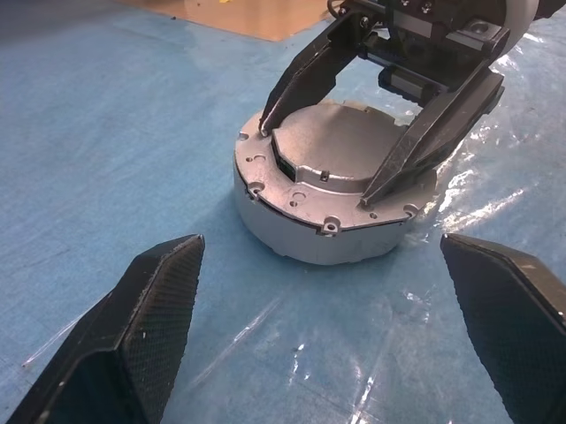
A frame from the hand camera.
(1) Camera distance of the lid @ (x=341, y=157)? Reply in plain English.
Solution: Close to 15.0 centimetres.
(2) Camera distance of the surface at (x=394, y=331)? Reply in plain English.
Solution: Close to 14.0 centimetres.
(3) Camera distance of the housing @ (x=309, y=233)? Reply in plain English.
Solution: Close to 13.8 centimetres.
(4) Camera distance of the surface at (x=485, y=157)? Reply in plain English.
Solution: Close to 23.4 centimetres.
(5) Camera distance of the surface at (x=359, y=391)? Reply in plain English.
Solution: Close to 12.3 centimetres.
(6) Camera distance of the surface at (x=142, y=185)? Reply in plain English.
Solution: Close to 19.7 centimetres.
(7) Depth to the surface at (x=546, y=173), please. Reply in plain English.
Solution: About 22.3 centimetres from the camera.
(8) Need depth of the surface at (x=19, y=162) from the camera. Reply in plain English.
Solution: It's about 21.2 centimetres away.
